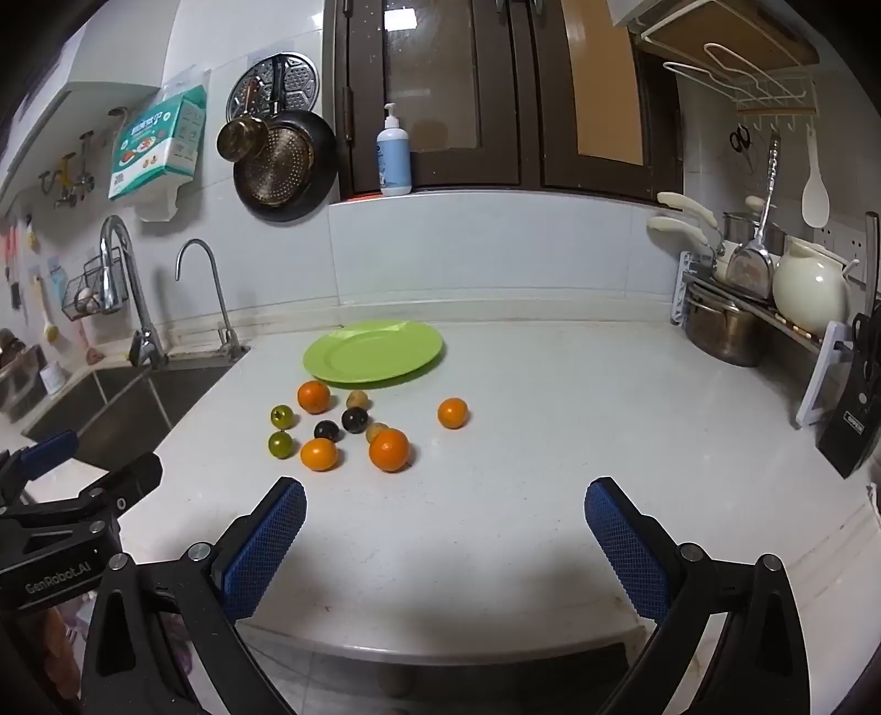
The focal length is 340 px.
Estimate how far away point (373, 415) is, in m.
0.392
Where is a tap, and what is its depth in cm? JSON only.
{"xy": [154, 353], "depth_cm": 59.0}
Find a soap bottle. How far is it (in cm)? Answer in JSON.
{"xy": [392, 142], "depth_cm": 49.3}
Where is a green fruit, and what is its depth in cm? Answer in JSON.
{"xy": [279, 443], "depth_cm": 32.0}
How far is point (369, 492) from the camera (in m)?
0.289
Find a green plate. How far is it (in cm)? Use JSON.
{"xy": [371, 351], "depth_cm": 53.9}
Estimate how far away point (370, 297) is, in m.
0.642
